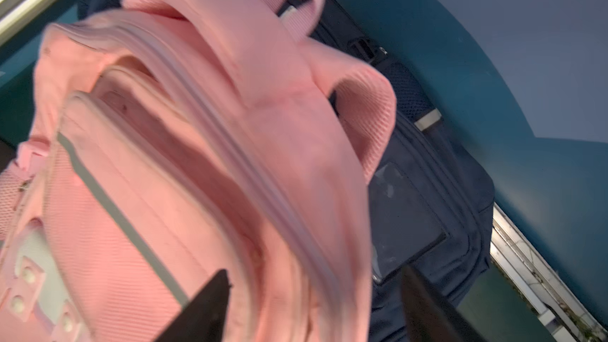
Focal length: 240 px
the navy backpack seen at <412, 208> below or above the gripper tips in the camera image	Above.
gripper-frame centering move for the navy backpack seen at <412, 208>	Right 10 cm and down 5 cm.
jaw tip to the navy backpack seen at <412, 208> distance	16 cm.
